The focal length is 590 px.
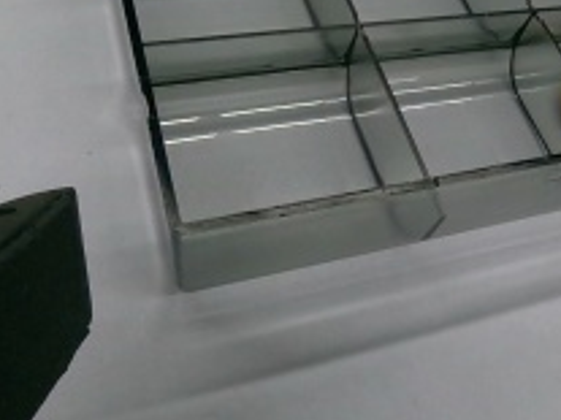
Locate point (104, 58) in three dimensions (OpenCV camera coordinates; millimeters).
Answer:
(-50, -44, 173)

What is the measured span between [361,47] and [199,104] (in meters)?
0.048

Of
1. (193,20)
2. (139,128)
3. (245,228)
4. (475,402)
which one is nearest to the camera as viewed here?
(245,228)

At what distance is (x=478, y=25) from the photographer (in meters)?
0.174

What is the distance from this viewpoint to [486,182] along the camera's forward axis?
12.1 cm

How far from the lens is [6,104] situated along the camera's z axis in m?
0.162

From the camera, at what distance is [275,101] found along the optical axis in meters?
0.170

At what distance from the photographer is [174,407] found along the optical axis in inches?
5.15

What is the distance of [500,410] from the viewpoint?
0.138 metres

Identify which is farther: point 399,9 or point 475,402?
point 399,9

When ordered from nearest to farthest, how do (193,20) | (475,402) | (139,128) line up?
(475,402)
(139,128)
(193,20)

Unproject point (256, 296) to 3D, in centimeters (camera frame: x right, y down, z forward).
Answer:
(-0.6, 2.1, 14.5)

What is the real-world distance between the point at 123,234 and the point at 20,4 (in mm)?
83

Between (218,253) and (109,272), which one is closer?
(218,253)

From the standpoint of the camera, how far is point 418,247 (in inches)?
6.17

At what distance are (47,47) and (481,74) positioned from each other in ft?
0.433

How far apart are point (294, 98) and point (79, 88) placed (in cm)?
6.0

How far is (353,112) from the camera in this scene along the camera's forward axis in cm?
17.1

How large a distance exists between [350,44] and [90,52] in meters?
0.075

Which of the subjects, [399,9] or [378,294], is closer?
[378,294]

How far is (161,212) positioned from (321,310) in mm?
47

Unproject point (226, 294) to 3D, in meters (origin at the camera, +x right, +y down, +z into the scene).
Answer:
(-0.013, 0.020, 0.144)

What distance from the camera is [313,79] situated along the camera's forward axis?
0.175 meters
